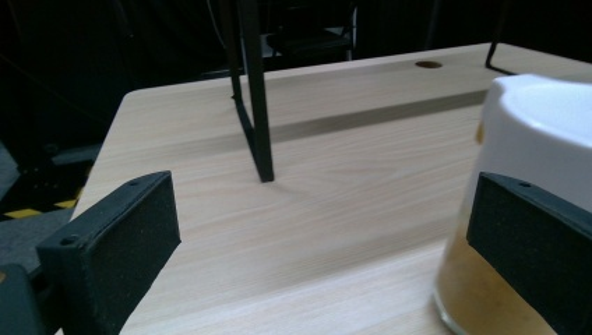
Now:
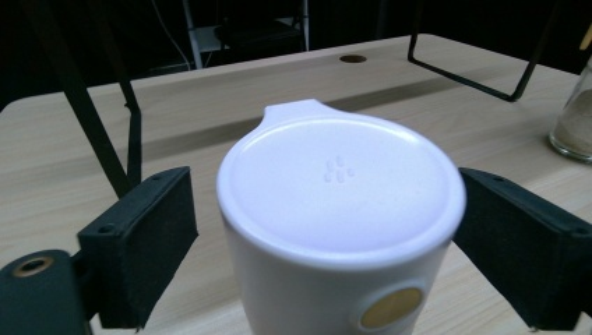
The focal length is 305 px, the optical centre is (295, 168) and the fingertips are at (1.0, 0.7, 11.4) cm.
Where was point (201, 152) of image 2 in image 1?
[312, 139]
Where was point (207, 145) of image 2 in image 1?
[315, 134]
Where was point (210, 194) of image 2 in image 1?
[333, 173]
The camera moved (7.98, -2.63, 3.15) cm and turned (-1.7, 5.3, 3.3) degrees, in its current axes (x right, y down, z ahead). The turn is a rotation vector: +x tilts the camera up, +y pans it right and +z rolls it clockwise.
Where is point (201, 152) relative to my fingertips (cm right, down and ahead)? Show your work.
Match in image 1: (312, 139)
Lens distortion: small
With the camera's turn undone = (312, 139) rotated by (1.7, -5.3, -3.3) degrees = (282, 130)
Disparity in x = 282 - 201 = 81 px
Pixels from centre = 282 - 295 = -13 px
Depth = (focal length * move right - pixels from centre * move ahead) / disparity = (305 * 7.98 - (-13) * 3.15) / 81 = (2433.9 - (-40.95)) / 81 = 2474.85 / 81 = 30.6 cm
Right of the camera = (x - centre x) * depth / focal length = (201 - 295) * 30.6 / 305 = -9.4 cm
Down from the camera = (y - centre y) * depth / focal length = (152 - 168) * 30.6 / 305 = -1.6 cm
Offset = (right, down, depth) - fingertips = (-9.4, -1.6, 30.6) - (1.0, 0.7, 11.4) = (-10.4, -2.3, 19.2) cm
If I closed now, would that point be between the fingertips? no
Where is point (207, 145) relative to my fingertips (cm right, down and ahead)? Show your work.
Match in image 1: (315, 134)
Lens distortion: small
With the camera's turn undone = (315, 134) rotated by (1.7, -5.3, -3.3) degrees = (285, 125)
Disparity in x = 285 - 207 = 78 px
Pixels from centre = 285 - 295 = -10 px
Depth = (focal length * move right - pixels from centre * move ahead) / disparity = (305 * 7.98 - (-10) * 3.15) / 78 = (2433.9 - (-31.5)) / 78 = 2465.4 / 78 = 31.6 cm
Right of the camera = (x - centre x) * depth / focal length = (207 - 295) * 31.6 / 305 = -9.1 cm
Down from the camera = (y - centre y) * depth / focal length = (145 - 168) * 31.6 / 305 = -2.4 cm
Offset = (right, down, depth) - fingertips = (-9.1, -2.4, 31.6) - (1.0, 0.7, 11.4) = (-10.1, -3.1, 20.2) cm
If I closed now, would that point be between the fingertips? no
